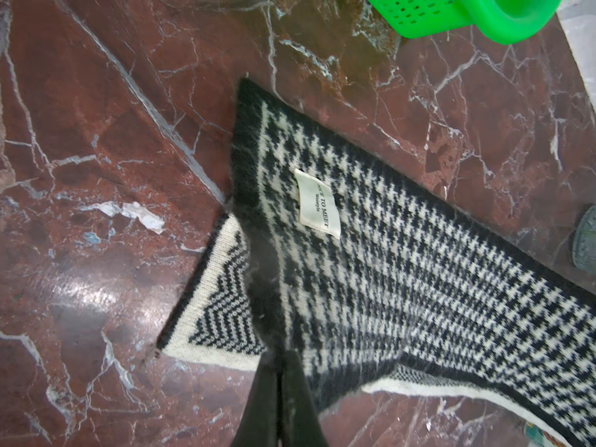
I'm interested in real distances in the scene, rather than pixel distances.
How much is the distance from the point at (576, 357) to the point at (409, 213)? ~29.9 cm
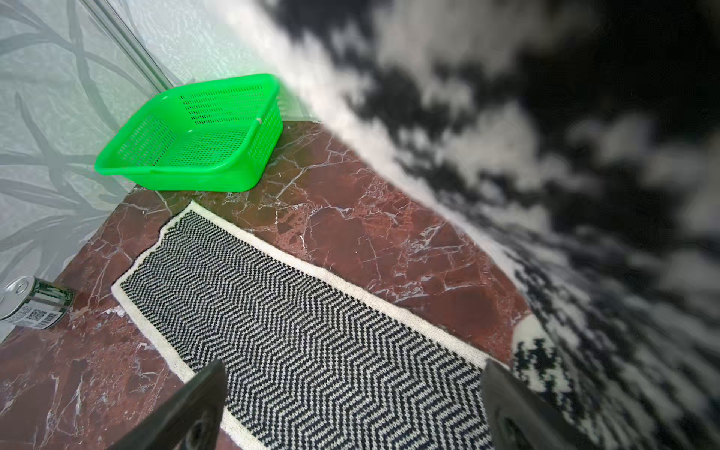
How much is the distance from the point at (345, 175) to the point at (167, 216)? ~38.6 cm
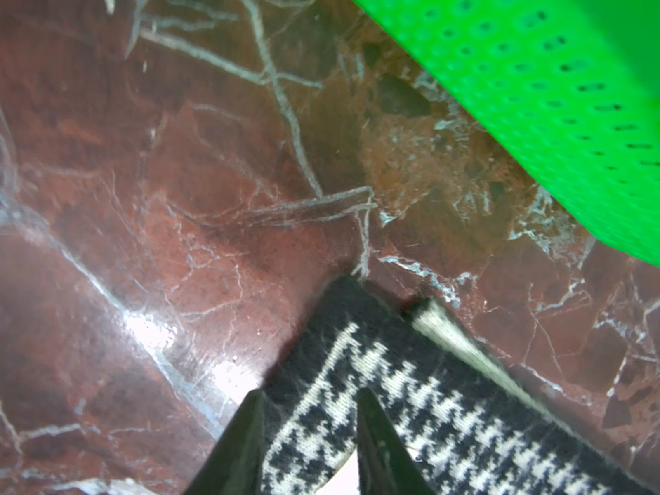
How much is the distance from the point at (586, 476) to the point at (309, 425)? ~19.5 cm
